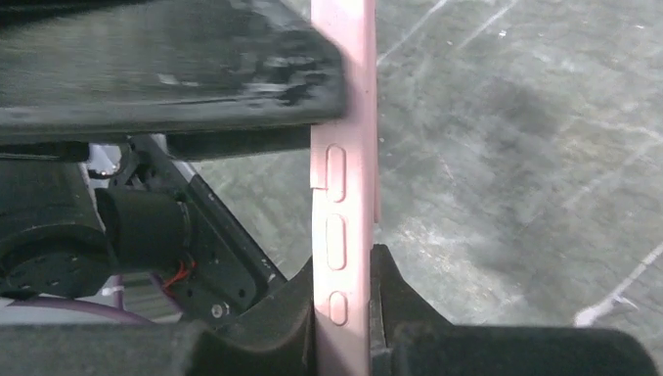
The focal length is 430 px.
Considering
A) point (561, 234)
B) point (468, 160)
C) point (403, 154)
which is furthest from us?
point (403, 154)

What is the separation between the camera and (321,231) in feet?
0.28

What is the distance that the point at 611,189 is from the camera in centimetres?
18.8

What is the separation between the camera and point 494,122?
222 mm

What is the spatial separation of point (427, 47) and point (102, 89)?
0.21 m

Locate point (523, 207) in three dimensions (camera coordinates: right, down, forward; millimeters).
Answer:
(99, 10, 210)

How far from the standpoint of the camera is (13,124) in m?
0.07

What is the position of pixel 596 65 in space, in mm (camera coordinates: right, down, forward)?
(129, -60, 195)

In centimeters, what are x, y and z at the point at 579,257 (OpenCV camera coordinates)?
(12.0, 3.3, 19.3)

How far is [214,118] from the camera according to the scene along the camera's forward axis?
2.84 inches

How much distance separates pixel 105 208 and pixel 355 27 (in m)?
0.27

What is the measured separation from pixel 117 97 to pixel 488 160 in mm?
192

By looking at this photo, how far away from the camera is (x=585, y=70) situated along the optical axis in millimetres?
198

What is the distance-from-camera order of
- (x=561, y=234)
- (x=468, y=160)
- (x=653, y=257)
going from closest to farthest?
1. (x=653, y=257)
2. (x=561, y=234)
3. (x=468, y=160)

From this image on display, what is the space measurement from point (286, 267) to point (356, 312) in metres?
0.22

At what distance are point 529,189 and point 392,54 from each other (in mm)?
117

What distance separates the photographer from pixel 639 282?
178 millimetres

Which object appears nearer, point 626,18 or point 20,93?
point 20,93

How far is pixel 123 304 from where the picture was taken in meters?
0.39

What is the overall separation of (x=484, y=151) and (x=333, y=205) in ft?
0.54

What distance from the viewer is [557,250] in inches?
7.84

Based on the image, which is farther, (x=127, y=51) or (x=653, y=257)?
(x=653, y=257)

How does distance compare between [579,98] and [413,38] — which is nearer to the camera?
[579,98]
